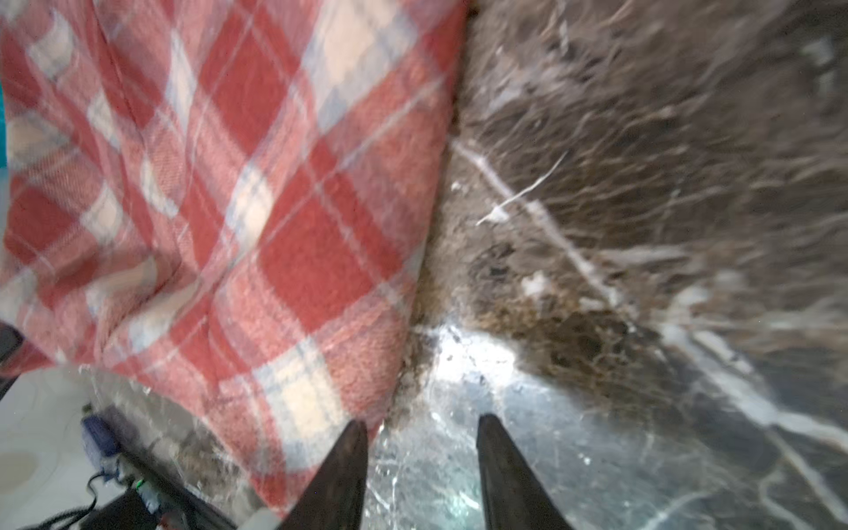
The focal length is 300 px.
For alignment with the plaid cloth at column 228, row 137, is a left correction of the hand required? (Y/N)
Y

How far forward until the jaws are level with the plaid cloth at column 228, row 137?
10.2 cm

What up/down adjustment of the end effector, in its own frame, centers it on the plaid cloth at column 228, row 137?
up by 7.3 cm

